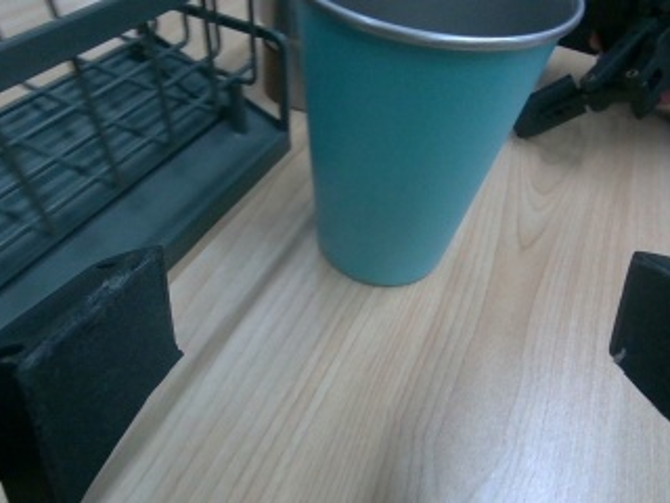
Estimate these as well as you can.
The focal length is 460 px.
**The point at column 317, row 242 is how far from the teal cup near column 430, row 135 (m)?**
approx 0.093 m

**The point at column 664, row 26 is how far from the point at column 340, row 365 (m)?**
approx 0.231 m

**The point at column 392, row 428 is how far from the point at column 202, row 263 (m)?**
approx 0.104 m

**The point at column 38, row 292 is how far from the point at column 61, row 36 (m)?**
approx 0.086 m

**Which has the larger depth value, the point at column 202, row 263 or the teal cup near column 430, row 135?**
It's the point at column 202, row 263.

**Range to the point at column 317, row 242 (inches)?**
8.2 in from the camera.

